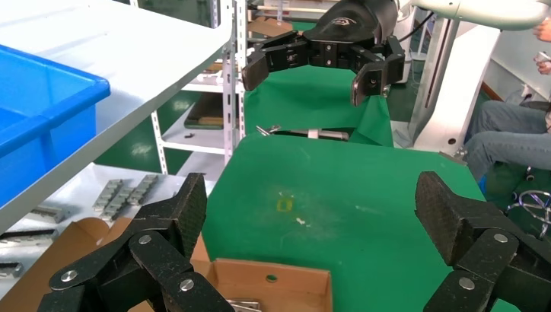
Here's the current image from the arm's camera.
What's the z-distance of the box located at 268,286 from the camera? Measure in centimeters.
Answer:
51.2 centimeters
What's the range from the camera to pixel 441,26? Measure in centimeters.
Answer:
168.7 centimeters
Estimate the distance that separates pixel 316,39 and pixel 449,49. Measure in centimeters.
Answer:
157.2 centimeters
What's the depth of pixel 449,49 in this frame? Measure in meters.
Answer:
1.607 meters
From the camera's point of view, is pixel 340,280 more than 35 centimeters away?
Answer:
yes
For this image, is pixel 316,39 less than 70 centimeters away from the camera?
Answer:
yes
